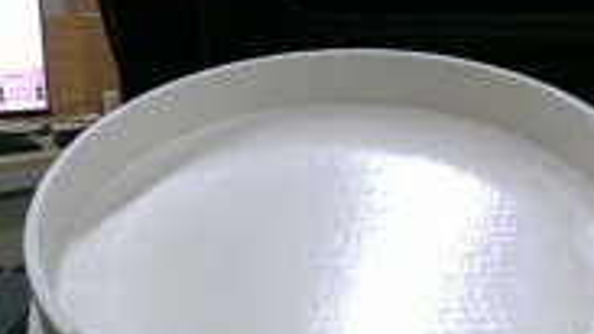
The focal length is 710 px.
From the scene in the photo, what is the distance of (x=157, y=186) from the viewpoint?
0.094 m

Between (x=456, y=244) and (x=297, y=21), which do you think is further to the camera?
(x=297, y=21)

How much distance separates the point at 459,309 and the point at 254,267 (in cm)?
2.4

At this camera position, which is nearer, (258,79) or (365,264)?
(365,264)

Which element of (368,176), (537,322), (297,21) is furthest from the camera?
(297,21)

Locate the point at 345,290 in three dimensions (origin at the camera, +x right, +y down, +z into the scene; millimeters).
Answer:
(5, 14, 78)

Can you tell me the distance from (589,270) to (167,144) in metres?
0.060

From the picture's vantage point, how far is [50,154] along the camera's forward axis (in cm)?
168.2

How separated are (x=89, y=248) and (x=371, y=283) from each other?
3.4 centimetres

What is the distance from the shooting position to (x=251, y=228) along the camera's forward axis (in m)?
0.087

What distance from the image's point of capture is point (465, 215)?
3.44 inches

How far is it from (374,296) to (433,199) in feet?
0.060

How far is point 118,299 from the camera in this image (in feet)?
0.254

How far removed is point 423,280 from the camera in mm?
79

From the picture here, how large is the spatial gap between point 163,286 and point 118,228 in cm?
1.2

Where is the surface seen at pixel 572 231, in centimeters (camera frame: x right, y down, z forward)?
(3.2, 0.8, 8.4)

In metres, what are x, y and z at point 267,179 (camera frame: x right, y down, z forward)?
(-0.004, 0.002, 0.094)

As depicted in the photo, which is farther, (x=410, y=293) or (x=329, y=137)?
(x=329, y=137)

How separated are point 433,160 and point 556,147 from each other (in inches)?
0.63

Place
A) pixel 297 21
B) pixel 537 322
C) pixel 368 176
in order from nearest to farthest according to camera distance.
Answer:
pixel 537 322, pixel 368 176, pixel 297 21

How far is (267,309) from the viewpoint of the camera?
0.250 ft

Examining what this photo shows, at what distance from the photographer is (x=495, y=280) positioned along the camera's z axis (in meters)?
0.079

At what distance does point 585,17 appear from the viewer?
110.7 cm
